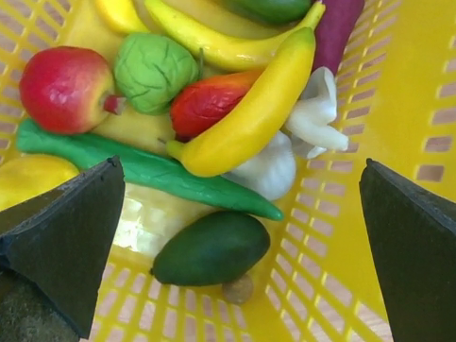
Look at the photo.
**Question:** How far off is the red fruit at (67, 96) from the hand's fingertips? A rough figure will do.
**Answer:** 212 mm

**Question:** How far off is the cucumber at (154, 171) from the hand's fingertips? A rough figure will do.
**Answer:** 214 mm

